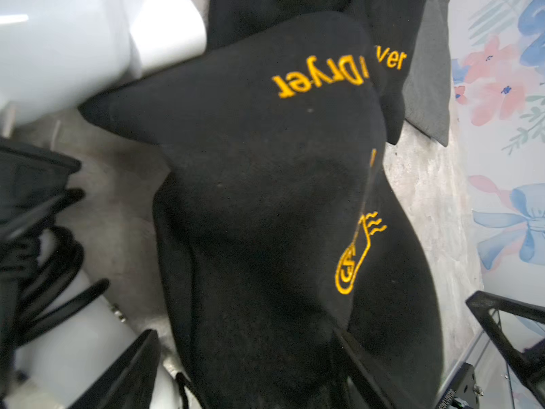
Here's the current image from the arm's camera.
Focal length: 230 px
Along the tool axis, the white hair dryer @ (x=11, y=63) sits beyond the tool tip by 0.012 meters.
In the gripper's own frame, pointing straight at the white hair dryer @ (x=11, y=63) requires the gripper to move up.
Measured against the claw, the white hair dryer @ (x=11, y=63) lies left.
